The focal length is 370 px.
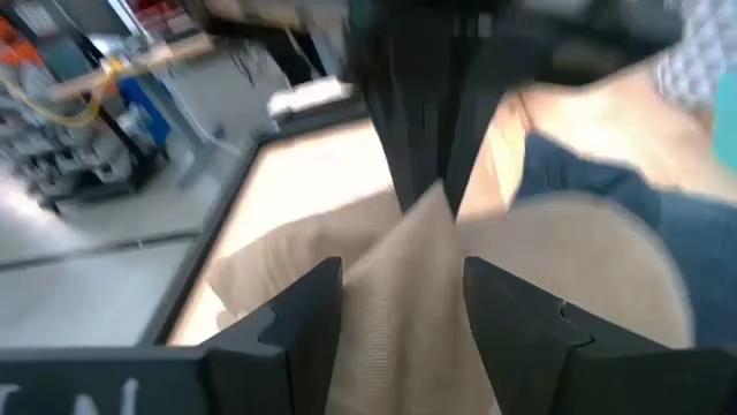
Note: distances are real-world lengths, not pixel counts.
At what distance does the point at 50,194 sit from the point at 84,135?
88.1cm

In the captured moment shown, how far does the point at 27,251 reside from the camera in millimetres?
2824

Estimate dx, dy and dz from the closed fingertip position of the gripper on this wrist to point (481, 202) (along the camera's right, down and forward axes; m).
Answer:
(0.100, -0.028, 0.264)

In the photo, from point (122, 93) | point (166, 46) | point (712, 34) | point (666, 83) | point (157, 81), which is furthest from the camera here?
point (122, 93)

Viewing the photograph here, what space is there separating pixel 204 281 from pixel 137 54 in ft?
7.31

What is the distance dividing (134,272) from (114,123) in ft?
4.17

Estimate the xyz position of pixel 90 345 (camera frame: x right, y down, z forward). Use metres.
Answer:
(-1.411, 0.671, 1.850)

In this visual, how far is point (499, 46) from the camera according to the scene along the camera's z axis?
127mm

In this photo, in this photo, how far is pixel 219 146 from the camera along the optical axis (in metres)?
2.97

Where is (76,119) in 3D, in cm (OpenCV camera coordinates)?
(-192.4, -60.0, 240.4)

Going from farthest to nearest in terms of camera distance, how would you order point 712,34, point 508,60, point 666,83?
1. point 666,83
2. point 712,34
3. point 508,60

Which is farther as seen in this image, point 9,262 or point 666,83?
point 9,262

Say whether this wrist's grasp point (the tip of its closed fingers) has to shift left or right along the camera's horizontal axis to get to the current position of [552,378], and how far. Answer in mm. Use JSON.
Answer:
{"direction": "right", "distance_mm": 21}

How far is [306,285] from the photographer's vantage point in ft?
0.28

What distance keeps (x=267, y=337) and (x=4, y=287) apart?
3575mm

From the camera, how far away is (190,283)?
0.43 meters

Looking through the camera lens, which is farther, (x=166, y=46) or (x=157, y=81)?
(x=157, y=81)

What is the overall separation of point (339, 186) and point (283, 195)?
0.267ft

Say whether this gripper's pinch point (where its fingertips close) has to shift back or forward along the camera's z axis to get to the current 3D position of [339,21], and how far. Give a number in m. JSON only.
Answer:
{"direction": "forward", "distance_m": 0.023}

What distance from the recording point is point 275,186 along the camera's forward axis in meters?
0.52

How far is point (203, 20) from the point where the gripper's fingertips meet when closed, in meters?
0.11

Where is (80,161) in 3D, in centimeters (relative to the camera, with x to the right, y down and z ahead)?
(-211.6, -35.8, 267.6)

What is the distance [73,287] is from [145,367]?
9.587ft

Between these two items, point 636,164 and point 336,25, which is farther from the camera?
point 636,164

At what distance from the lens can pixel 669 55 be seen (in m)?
0.36

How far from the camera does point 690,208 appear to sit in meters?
0.24

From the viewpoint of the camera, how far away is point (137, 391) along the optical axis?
0.119 ft
